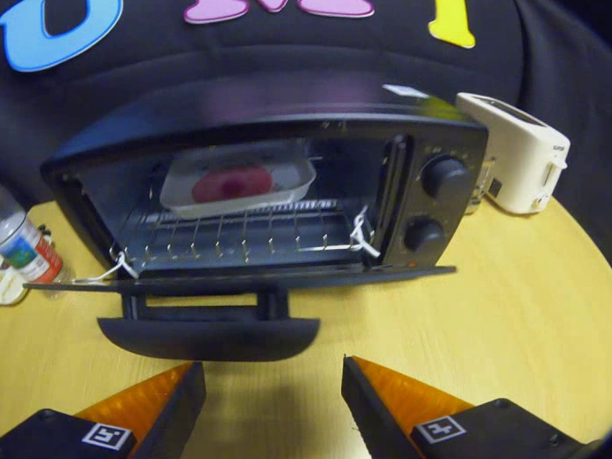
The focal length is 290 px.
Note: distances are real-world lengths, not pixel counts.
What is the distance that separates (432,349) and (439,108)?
253 mm

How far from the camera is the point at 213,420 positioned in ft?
0.601

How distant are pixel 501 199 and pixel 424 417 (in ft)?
1.495

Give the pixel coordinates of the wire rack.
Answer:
(240, 237)

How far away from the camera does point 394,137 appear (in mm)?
184

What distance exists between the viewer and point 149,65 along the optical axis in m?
0.417

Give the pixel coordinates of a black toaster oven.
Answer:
(266, 183)

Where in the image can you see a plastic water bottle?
[9,229]

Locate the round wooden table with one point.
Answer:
(540, 317)

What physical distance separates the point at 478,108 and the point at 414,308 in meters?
0.407

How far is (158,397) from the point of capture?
8.8cm

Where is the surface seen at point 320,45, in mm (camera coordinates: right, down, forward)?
(44, -444, 478)

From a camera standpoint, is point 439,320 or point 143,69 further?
point 143,69

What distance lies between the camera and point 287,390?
21.0 cm

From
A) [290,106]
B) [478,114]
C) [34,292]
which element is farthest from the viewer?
[478,114]

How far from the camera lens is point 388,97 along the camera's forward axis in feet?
0.728

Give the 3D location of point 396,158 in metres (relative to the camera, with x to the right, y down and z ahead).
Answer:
(0.069, -0.062, 0.203)

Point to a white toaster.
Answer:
(518, 151)

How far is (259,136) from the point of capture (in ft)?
0.575

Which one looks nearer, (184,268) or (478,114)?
(184,268)

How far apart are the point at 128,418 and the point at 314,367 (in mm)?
187

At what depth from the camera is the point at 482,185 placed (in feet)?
1.282
